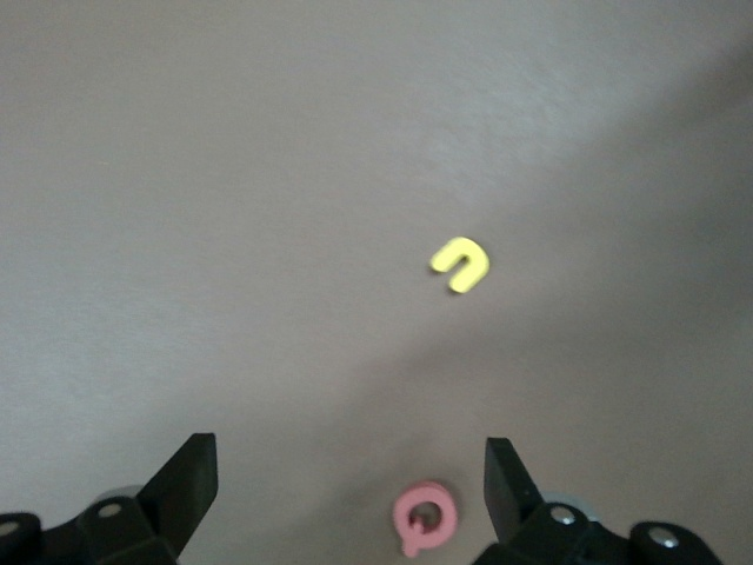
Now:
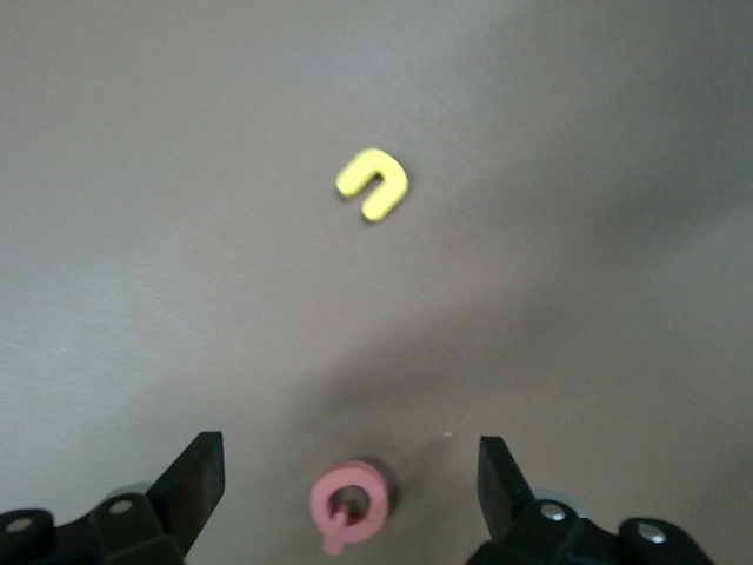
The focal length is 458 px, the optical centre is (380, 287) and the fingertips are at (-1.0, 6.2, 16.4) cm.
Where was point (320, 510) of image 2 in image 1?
[401, 521]
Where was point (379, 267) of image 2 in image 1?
[458, 329]
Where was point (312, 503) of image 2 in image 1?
[395, 514]
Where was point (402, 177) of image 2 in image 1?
[485, 261]
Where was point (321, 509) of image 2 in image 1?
[402, 521]
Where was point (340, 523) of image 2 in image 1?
[417, 531]
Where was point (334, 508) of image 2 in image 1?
[412, 520]
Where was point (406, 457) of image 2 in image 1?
[470, 480]
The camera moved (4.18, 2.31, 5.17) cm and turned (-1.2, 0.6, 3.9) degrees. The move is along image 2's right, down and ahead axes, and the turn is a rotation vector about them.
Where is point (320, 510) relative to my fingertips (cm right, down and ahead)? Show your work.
Same point in image 1: (401, 521)
Lens distortion: small
With the camera's turn undone = (401, 521) rotated by (1.2, -0.6, -3.9) degrees = (411, 507)
Disparity in x = 411 - 320 = 91 px
Pixels from centre = 411 - 380 = 31 px
Depth = (focal length * move right - pixels from centre * move ahead) / disparity = (458 * 4.18 - 31 * 5.17) / 91 = (1914.44 - 160.27) / 91 = 1754.17 / 91 = 19.3 cm
Right of the camera = (x - centre x) * depth / focal length = (320 - 380) * 19.3 / 458 = -2.5 cm
Down from the camera = (y - centre y) * depth / focal length = (510 - 287) * 19.3 / 458 = 9.4 cm
From the fingertips = (right, down, depth) - fingertips = (-2.5, 9.4, 19.3) - (-1.0, 6.2, 16.4) = (-1.5, 3.2, 2.9) cm
If I closed now, would that point be between the fingertips? no
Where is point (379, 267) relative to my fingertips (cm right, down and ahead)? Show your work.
Same point in image 1: (458, 329)
Lens distortion: small
With the camera's turn undone = (458, 329) rotated by (1.2, -0.6, -3.9) degrees = (455, 314)
Disparity in x = 455 - 379 = 76 px
Pixels from centre = 455 - 380 = 75 px
Depth = (focal length * move right - pixels from centre * move ahead) / disparity = (458 * 4.18 - 75 * 5.17) / 76 = (1914.44 - 387.75) / 76 = 1526.69 / 76 = 20.1 cm
Right of the camera = (x - centre x) * depth / focal length = (379 - 380) * 20.1 / 458 = 0.0 cm
Down from the camera = (y - centre y) * depth / focal length = (267 - 287) * 20.1 / 458 = -0.9 cm
From the fingertips = (right, down, depth) - fingertips = (0.0, -0.9, 20.1) - (-1.0, 6.2, 16.4) = (1.0, -7.1, 3.7) cm
If I closed now, would that point be between the fingertips? no
